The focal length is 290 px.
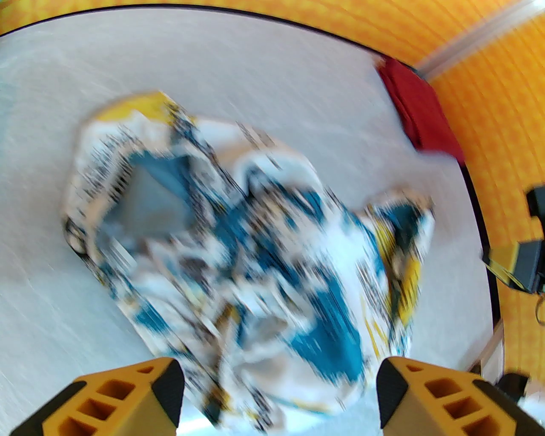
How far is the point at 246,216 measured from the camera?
0.24m

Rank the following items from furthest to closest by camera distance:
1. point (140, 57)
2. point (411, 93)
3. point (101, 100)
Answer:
point (411, 93) → point (140, 57) → point (101, 100)

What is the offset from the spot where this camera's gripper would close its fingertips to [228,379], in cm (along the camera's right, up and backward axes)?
(-2.9, -7.3, -10.5)

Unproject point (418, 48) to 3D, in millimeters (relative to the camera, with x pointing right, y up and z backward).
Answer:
(380, 465, -548)

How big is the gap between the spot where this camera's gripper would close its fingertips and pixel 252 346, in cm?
12.7

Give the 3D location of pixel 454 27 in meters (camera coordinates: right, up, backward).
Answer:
(0.456, 0.499, -0.444)

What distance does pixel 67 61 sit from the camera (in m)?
0.22

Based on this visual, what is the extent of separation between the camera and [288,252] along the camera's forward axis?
22.1cm

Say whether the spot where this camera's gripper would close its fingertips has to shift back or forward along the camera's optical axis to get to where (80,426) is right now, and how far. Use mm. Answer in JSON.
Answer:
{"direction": "back", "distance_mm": 47}

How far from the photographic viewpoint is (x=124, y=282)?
7.67 inches

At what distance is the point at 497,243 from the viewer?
547 millimetres

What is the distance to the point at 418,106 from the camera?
0.47 meters

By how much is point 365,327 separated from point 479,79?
0.71 m

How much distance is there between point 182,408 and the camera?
20.7 cm

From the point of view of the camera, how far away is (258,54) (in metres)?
0.35

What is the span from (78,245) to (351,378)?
253 mm

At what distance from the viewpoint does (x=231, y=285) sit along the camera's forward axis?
0.21m

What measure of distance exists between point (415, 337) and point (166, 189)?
0.38m

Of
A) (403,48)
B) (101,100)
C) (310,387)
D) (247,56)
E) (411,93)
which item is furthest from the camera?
(403,48)

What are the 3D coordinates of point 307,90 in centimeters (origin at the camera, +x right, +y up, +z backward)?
(5.0, 19.4, -37.1)

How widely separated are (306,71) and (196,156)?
0.26m

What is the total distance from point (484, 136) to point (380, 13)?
0.40m

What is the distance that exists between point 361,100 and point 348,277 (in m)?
0.33

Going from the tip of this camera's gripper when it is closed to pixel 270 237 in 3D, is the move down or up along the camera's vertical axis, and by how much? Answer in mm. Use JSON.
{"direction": "up", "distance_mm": 37}

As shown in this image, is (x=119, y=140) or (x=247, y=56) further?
(x=247, y=56)

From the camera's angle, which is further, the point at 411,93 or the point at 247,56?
the point at 411,93

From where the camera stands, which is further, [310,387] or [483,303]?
[483,303]
